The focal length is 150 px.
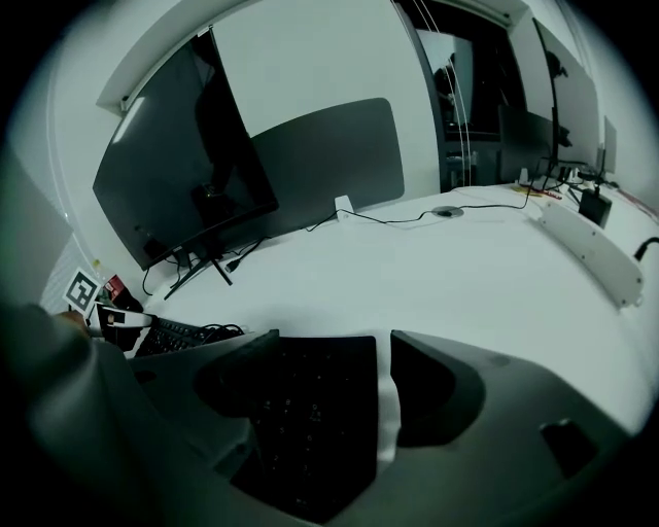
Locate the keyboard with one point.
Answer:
(308, 412)

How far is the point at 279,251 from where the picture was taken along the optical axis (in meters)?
0.344

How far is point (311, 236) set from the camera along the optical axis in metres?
0.359

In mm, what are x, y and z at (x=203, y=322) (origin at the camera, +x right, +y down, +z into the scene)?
(-220, 110, 213)

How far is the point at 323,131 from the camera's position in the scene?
27.2 cm

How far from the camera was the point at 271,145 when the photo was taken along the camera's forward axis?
0.932 feet

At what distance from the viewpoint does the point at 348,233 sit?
1.047 ft

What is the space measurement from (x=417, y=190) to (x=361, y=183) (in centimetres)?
37.3

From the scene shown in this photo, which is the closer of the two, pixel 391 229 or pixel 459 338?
pixel 459 338

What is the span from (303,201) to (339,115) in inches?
8.16

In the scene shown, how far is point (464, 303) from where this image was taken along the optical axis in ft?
0.416

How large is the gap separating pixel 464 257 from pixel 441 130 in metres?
0.676

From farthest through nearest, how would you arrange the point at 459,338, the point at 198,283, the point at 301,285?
the point at 198,283 > the point at 301,285 > the point at 459,338

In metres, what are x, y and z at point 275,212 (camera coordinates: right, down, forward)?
(-0.145, -0.120, 0.382)

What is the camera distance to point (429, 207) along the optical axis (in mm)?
314

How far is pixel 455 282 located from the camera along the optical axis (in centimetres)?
15.0

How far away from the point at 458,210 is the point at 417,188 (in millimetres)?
350
